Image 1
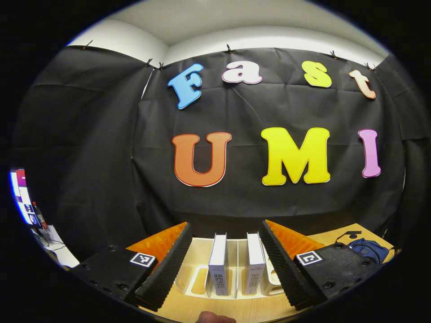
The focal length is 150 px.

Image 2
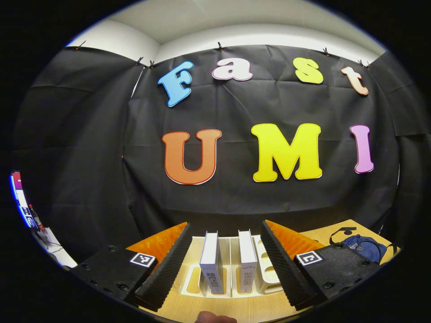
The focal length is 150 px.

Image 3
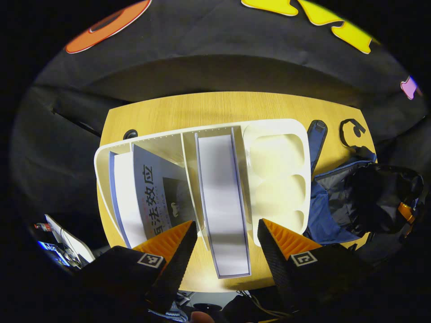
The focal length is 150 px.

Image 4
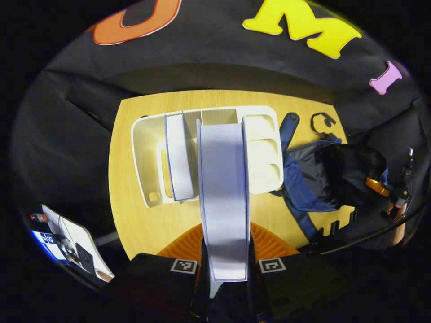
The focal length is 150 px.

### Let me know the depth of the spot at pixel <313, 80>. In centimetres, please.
Approx. 35.1cm.

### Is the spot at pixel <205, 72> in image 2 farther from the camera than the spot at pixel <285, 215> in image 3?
Yes.

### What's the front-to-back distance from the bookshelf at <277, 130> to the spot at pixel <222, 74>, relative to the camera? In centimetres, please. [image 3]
Approx. 13.7cm.

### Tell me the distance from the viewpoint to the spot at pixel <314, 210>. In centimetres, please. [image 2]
Approx. 49.4cm.

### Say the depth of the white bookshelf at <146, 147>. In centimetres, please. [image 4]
Approx. 34.0cm.

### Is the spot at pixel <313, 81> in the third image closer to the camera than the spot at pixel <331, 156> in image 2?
Yes.

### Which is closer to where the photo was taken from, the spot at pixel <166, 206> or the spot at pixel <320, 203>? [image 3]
The spot at pixel <166, 206>.

